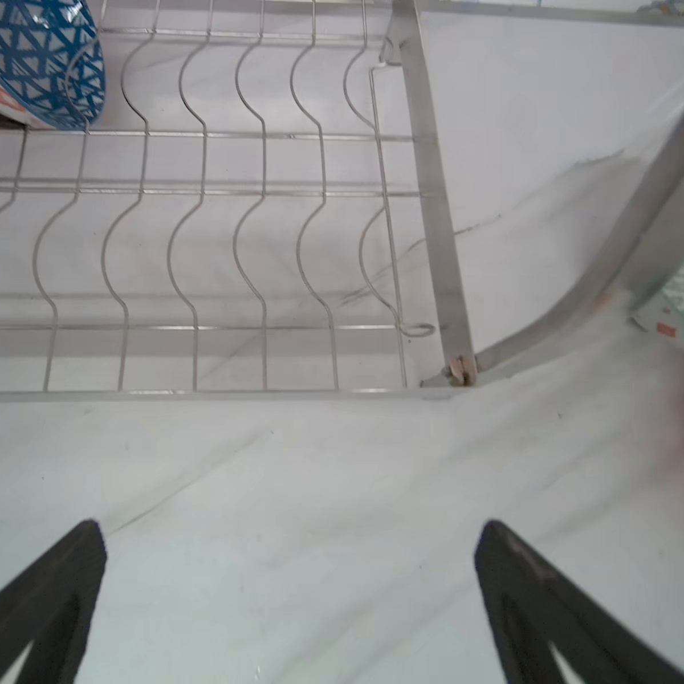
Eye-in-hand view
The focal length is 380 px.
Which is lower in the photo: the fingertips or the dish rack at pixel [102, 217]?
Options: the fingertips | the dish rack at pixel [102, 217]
the fingertips
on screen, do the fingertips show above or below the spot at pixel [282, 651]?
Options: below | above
above
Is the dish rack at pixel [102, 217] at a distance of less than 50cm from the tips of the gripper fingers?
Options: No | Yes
Yes
